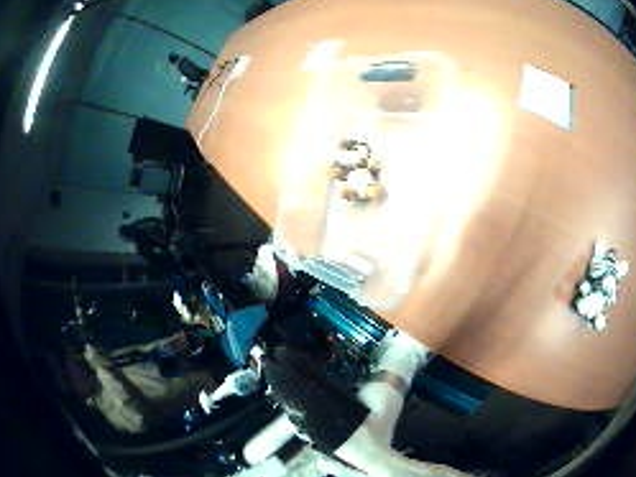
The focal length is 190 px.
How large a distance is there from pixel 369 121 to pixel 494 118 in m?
0.329

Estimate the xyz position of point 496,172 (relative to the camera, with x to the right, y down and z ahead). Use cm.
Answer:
(37.9, -13.0, 28.5)

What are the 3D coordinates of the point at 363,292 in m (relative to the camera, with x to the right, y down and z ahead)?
(0.077, 0.095, 0.325)

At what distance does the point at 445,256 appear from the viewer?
0.369 m

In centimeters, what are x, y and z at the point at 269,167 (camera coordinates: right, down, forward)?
(-19.6, -27.4, 71.6)

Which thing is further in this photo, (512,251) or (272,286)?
(272,286)

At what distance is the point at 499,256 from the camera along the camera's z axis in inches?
11.66

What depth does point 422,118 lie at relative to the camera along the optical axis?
36.6 cm

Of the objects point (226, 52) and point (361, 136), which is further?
point (226, 52)

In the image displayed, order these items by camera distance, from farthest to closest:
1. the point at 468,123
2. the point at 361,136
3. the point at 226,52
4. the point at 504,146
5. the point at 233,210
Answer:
the point at 233,210 → the point at 226,52 → the point at 361,136 → the point at 468,123 → the point at 504,146

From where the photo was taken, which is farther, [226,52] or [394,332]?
[226,52]

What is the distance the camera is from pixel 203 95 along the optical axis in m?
1.465

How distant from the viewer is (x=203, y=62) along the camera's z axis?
267.2 centimetres

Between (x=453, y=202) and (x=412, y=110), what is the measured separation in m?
0.253

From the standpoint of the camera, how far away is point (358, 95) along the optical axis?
39.4 centimetres

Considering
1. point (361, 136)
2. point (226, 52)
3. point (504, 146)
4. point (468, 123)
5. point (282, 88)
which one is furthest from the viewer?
point (226, 52)

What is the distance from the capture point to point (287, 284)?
135.1 cm

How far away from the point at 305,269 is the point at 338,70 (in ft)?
1.437

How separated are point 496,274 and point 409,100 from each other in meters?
0.442

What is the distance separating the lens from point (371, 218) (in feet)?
1.536

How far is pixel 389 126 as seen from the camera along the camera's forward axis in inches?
16.64

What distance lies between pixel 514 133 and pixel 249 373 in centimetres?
113.3

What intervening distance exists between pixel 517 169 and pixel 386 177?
310 mm
